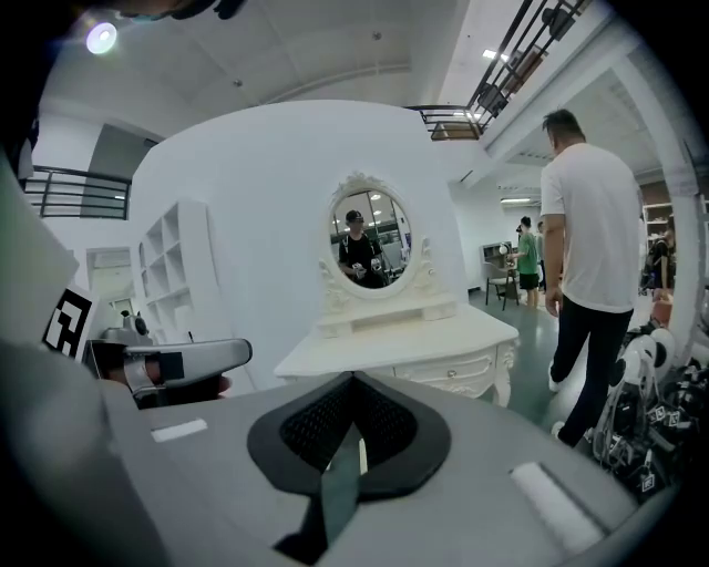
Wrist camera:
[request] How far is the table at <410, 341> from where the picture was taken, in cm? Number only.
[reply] 62.3
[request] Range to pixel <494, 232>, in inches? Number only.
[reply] 117.7
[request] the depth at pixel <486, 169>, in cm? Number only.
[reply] 215.0
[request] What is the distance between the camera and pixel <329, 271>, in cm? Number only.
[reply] 90.5
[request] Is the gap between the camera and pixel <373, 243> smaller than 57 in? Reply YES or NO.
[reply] YES
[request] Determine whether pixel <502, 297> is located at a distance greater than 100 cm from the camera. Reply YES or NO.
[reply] YES
